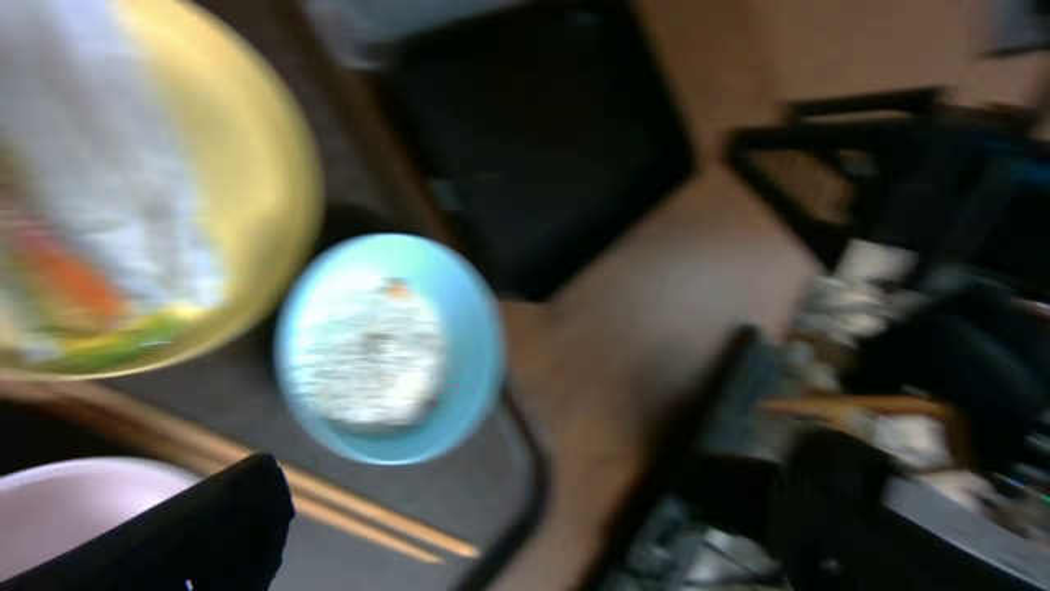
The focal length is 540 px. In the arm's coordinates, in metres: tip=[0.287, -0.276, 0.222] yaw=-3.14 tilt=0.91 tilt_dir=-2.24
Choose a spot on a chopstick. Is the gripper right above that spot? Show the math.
Chopstick: at (187, 437)
Going straight down, the gripper lands at: (246, 431)
Offset right in the picture ≈ -0.026 m
Offset up in the picture ≈ -0.003 m
Picture right, in the arm's axes = (cos(yaw), sin(yaw)) = (cos(-3.14), sin(-3.14)) = (-1.000, -0.002)
Picture up, in the arm's axes = (-sin(yaw), cos(yaw)) = (0.002, -1.000)
Move = offset right * picture right + offset up * picture up = -0.026 * (-1.000, -0.002) + (-0.003) * (0.002, -1.000) = (0.026, 0.003) m
New position = tip + move = (0.287, -0.276) + (0.026, 0.003) = (0.313, -0.273) m
Length of the move = sqrt(0.026^2 + 0.003^2) = 0.026 m
Lined up (within 0.02 m)? 0.026 >= 0.02, so no
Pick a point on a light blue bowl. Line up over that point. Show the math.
Light blue bowl: at (391, 255)
Going straight down, the gripper lands at: (246, 431)
Offset right in the picture ≈ 0.056 m
Offset up in the picture ≈ 0.096 m
Picture right, in the arm's axes = (cos(yaw), sin(yaw)) = (cos(-3.14), sin(-3.14)) = (-1.000, -0.002)
Picture up, in the arm's axes = (-sin(yaw), cos(yaw)) = (0.002, -1.000)
Move = offset right * picture right + offset up * picture up = 0.056 * (-1.000, -0.002) + 0.096 * (0.002, -1.000) = (-0.056, -0.096) m
New position = tip + move = (0.287, -0.276) + (-0.056, -0.096) = (0.231, -0.372) m
Length of the move = sqrt((-0.056)^2 + (-0.096)^2) = 0.111 m
Lined up to begin with (within 0.02 m)? 0.111 >= 0.02, so no
